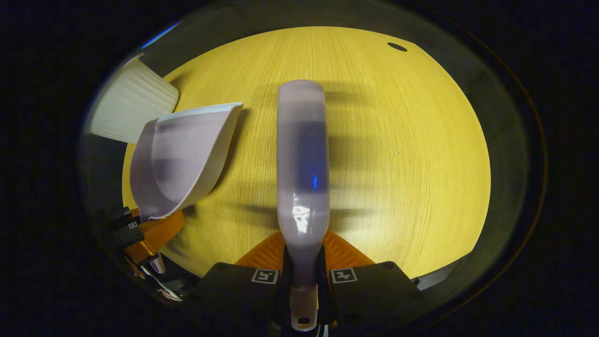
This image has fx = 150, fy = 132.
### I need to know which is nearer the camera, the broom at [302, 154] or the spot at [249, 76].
The broom at [302, 154].

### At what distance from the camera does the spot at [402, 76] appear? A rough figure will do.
0.14 metres.

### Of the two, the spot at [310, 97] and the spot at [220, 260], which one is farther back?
The spot at [220, 260].

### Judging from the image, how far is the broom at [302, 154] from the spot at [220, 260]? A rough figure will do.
0.20 metres.

